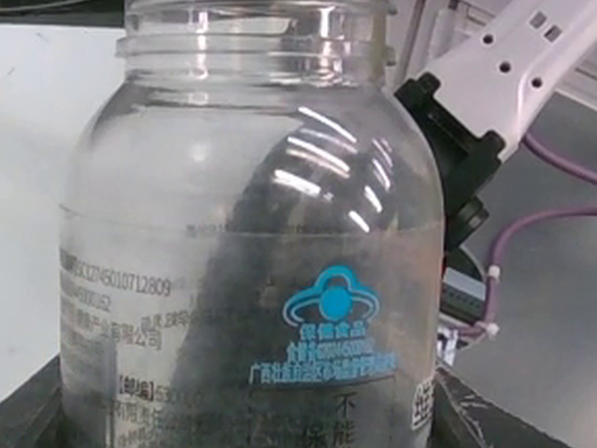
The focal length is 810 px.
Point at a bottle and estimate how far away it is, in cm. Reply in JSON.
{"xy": [249, 233], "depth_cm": 8.9}
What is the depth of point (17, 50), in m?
0.564
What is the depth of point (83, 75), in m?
0.570
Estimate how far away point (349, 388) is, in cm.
9.3
